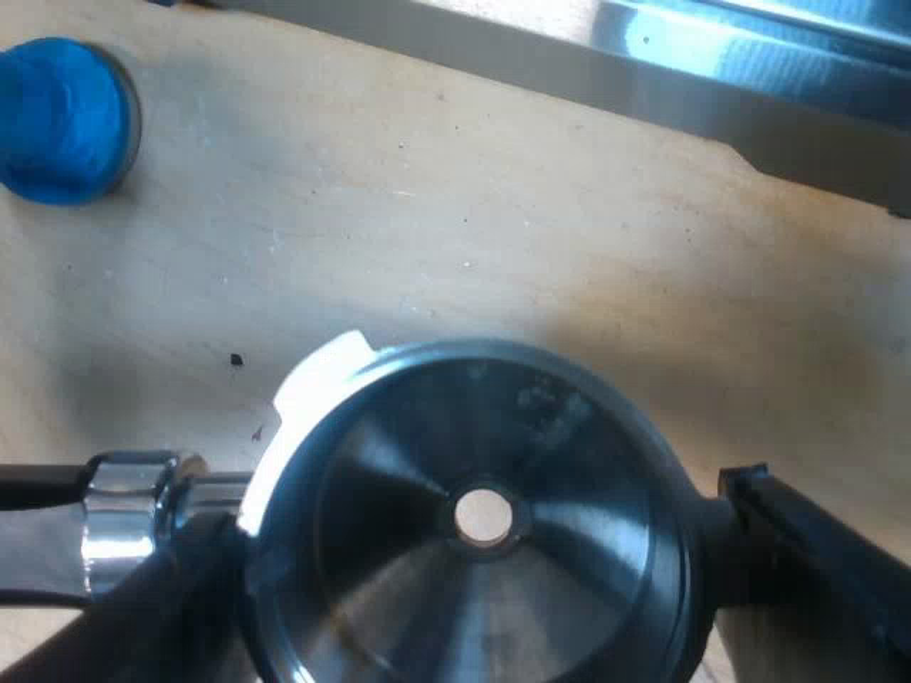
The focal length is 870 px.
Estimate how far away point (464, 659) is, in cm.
12.5
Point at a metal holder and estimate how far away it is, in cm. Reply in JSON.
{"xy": [570, 427], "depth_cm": 12.7}
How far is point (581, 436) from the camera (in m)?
0.127
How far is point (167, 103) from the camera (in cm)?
27.1
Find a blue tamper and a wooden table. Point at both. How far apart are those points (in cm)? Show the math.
Blue tamper: pixel (57, 121), depth ≈ 25.3 cm
Wooden table: pixel (427, 214), depth ≈ 25.5 cm
Gap in the image plane ≈ 11.0 cm
Depth gap = 25.5 - 25.3 = 0.2 cm
Distance = √(gap in the image plane² + depth gap²) = √(11.0² + 0.2²) = 11.0 cm
